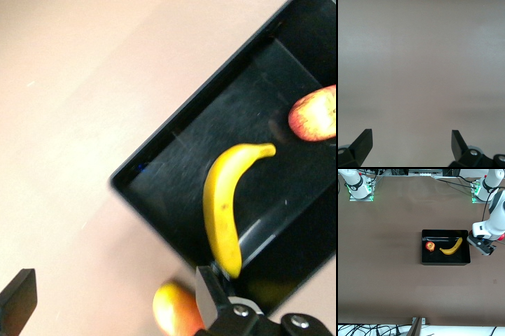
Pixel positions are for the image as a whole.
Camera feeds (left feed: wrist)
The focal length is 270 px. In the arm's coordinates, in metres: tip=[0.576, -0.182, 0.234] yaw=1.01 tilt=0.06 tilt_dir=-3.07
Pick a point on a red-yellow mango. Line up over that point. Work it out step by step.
Red-yellow mango: at (178, 311)
Going straight down, the gripper lands at: (134, 206)
Error right in the picture ≈ 0.057 m
Error up in the picture ≈ -0.133 m
Picture right, in the arm's axes = (cos(yaw), sin(yaw)) = (cos(1.01), sin(1.01)) = (0.532, 0.847)
Picture up, in the arm's axes = (-sin(yaw), cos(yaw)) = (-0.847, 0.532)
Move = error right × picture right + error up × picture up = 0.057 × (0.532, 0.847) + (-0.133) × (-0.847, 0.532) = (0.143, -0.022) m
Goal = tip + move = (0.576, -0.182) + (0.143, -0.022) = (0.719, -0.204) m
Distance to move = √(0.143² + (-0.022)²) = 0.145 m
Lined up before moving (within 0.02 m)? 0.145 ≥ 0.02, so no
